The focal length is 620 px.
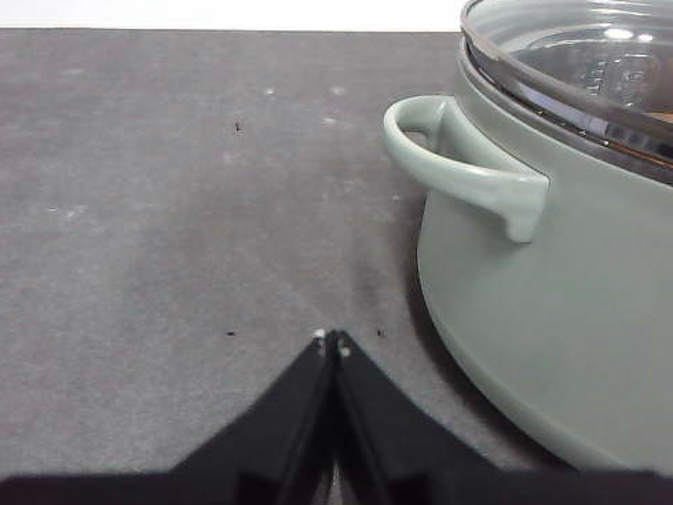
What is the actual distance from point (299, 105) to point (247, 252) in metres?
0.222

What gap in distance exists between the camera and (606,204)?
0.184 metres

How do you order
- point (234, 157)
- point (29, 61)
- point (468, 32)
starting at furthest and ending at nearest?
1. point (29, 61)
2. point (234, 157)
3. point (468, 32)

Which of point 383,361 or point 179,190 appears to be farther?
point 179,190

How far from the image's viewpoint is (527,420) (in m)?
0.238

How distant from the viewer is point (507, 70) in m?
0.205

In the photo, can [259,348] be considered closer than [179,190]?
Yes

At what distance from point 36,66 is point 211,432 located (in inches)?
19.05

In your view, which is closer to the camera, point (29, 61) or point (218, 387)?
point (218, 387)

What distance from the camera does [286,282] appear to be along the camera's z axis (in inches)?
13.41

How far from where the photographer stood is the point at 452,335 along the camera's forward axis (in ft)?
0.873

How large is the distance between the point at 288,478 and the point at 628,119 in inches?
5.50

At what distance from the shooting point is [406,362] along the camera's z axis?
11.64 inches

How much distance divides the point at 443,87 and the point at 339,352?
50.6cm

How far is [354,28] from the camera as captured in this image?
74.3cm

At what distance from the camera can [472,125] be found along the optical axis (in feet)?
0.739

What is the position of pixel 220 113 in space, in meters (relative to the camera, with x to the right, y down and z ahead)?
(-0.097, -0.117, 0.522)

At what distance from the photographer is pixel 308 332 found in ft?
1.018

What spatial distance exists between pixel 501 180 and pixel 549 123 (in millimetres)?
22

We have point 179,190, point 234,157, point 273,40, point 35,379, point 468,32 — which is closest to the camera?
point 468,32

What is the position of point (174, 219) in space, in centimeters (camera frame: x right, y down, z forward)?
(-10.1, -2.1, 38.7)

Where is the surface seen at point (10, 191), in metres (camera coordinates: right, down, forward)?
(-0.212, -0.040, 0.405)

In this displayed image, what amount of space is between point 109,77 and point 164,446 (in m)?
0.430
